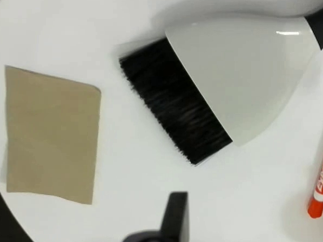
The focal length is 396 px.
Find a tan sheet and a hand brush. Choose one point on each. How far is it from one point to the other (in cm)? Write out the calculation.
Tan sheet: at (51, 137), depth ≈ 47.2 cm
Hand brush: at (244, 82), depth ≈ 39.5 cm
Difference in the image plane ≈ 23.0 cm
Depth difference = 47.2 - 39.5 = 7.7 cm
Total distance = √(difference in the image plane² + depth difference²) = √(23.0² + 7.7²) = 24.3 cm
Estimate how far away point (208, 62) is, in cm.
38.8
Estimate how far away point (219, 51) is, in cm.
38.3
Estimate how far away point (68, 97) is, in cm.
44.6
